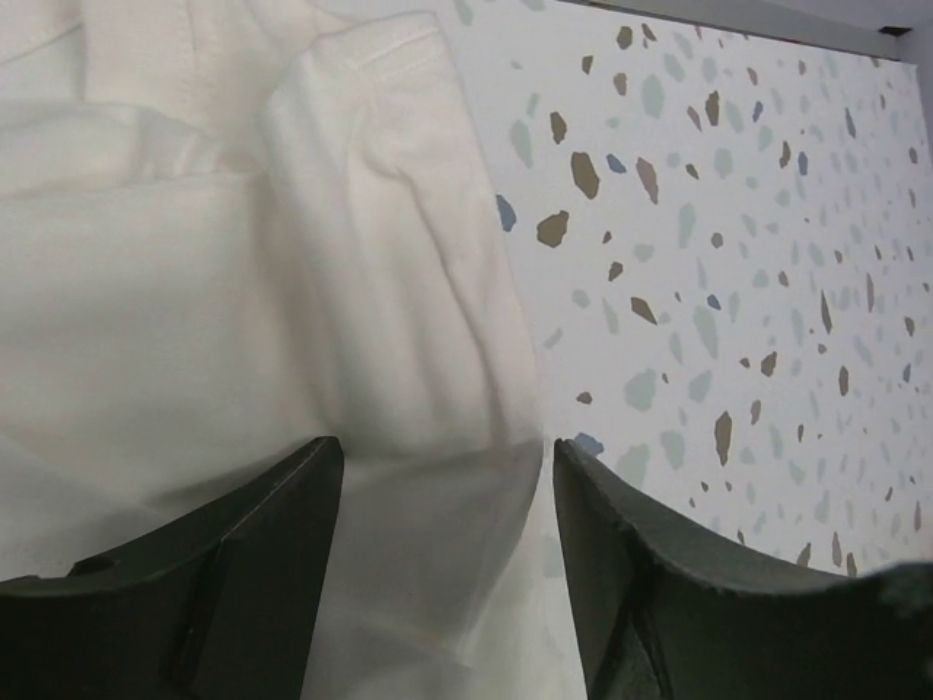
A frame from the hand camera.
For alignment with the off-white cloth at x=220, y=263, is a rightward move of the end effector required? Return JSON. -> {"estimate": false}
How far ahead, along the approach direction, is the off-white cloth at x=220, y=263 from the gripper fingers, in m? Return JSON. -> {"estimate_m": 0.025}
